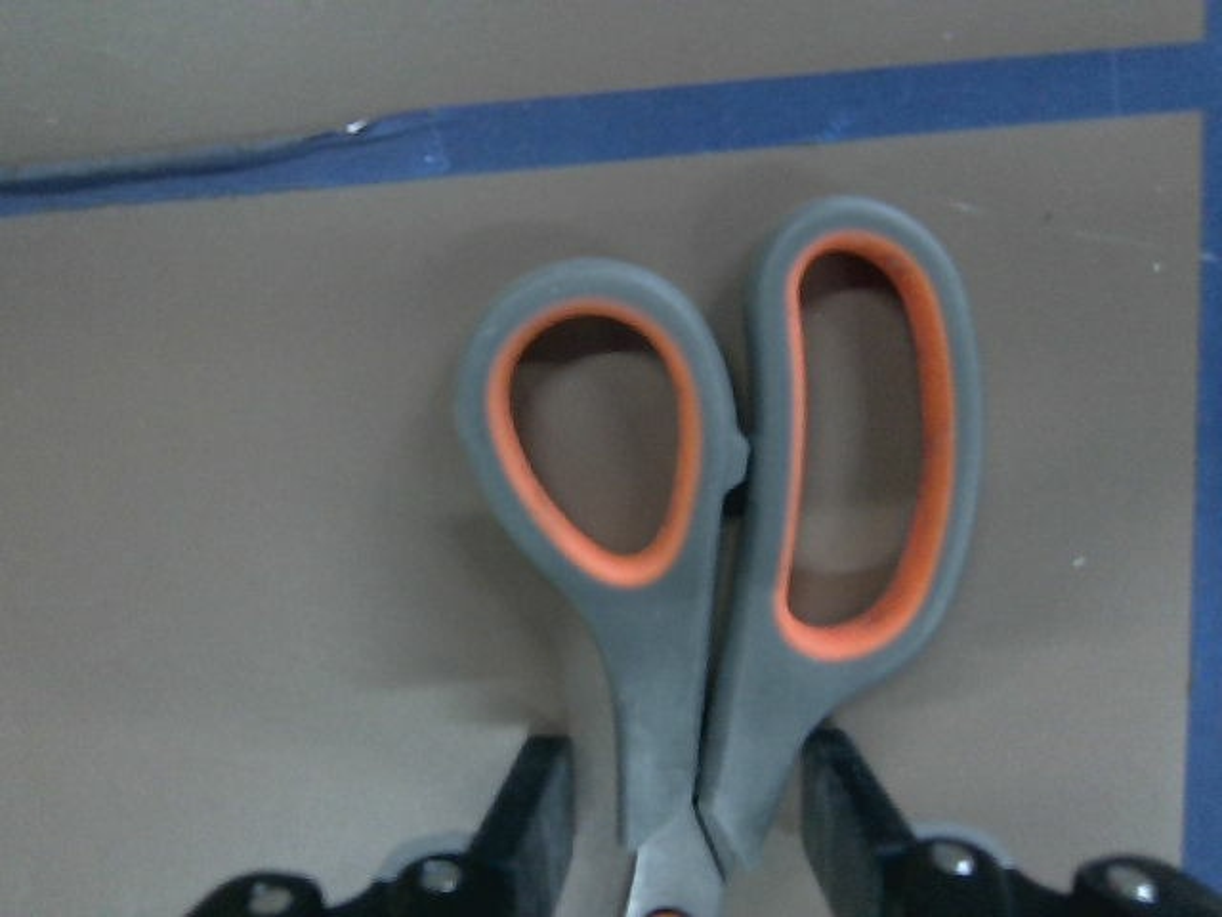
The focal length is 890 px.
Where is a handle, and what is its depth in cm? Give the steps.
Location: (787, 669)
Endpoints: (744, 526), (965, 548)
Apparent span = √((965 − 744)² + (548 − 526)²) = 222 px
True span ≈ 3.6 cm
Depth = focal length × true span ÷ apparent span = 890 × 3.6 ÷ 222 = 14.4 cm
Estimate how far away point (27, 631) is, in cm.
14.1
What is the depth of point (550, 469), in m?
0.140
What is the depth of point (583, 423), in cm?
13.9
